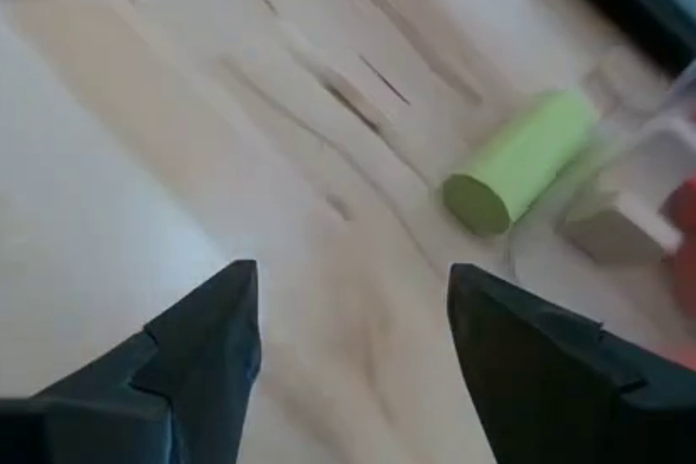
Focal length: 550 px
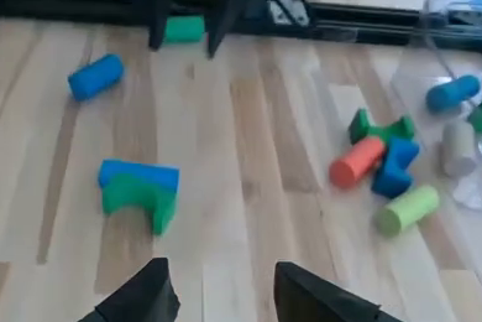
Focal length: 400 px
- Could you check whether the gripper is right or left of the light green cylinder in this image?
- left
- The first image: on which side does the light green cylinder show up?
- right
